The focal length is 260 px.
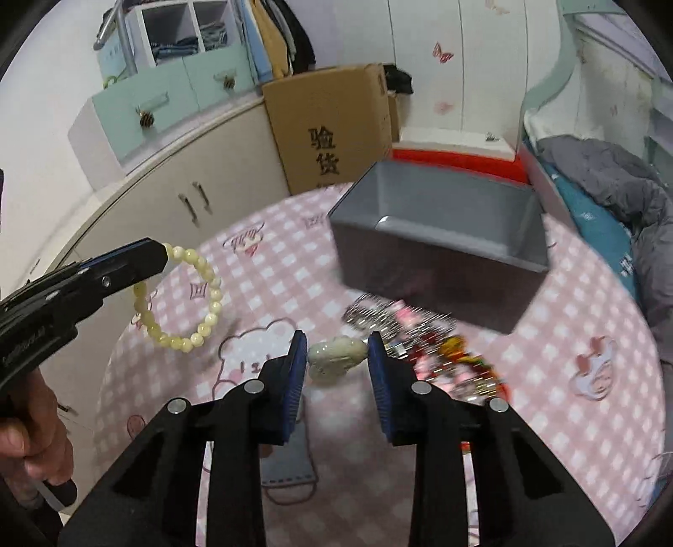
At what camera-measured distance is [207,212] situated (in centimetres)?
77.0

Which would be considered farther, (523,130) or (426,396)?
(523,130)

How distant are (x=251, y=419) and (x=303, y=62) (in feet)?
5.162

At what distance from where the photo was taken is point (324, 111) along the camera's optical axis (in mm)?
840

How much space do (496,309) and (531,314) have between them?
5.2 cm

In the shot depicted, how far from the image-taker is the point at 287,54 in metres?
0.912

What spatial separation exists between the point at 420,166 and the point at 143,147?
817 millimetres

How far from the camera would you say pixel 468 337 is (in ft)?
0.533

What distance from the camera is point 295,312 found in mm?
204

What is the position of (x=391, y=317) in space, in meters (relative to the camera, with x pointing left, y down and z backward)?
(-0.040, 0.031, -0.181)

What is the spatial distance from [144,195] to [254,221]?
1.621 feet

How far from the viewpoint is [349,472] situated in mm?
119

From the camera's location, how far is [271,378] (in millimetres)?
89

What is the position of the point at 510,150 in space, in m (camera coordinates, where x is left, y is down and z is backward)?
(-0.941, -0.667, -1.045)

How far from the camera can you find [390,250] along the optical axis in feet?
0.516

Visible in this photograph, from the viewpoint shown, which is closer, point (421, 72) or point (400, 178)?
point (400, 178)

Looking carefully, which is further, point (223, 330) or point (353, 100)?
point (353, 100)
